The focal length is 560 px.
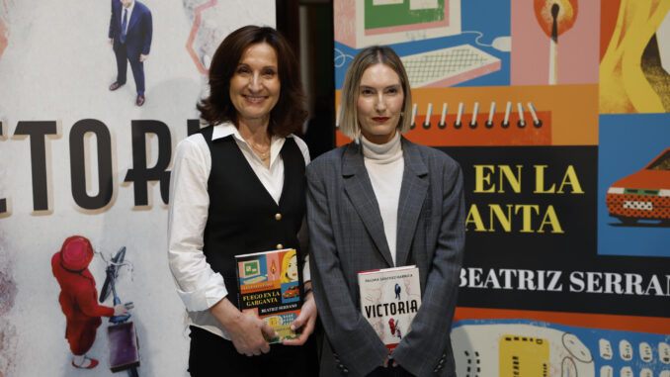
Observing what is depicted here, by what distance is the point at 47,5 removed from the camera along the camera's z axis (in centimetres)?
246

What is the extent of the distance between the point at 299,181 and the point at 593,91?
144 centimetres

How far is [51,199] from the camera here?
8.22 feet

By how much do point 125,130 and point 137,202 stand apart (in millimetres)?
333

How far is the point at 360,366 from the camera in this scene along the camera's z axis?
1.56 m

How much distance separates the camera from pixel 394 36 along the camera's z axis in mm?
2604

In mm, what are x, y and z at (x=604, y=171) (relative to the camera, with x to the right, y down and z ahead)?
(1157, -72, 2416)

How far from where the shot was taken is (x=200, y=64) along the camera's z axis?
259cm

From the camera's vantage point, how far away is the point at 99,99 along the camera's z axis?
2529 millimetres

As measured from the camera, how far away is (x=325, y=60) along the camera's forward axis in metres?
4.57

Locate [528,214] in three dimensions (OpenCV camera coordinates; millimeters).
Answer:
(864, 115, 2514)

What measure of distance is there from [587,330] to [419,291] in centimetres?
129

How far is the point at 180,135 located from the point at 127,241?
0.54 m

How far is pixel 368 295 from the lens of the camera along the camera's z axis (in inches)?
61.5

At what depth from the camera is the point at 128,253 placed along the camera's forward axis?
2.57 meters

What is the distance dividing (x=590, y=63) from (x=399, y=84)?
1.21m

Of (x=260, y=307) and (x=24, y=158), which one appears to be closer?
(x=260, y=307)

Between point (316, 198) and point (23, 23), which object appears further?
point (23, 23)

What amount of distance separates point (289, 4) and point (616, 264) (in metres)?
2.38

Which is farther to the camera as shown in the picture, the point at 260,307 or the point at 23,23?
the point at 23,23

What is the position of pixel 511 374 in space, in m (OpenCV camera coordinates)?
(0.80, 0.85, 2.56)
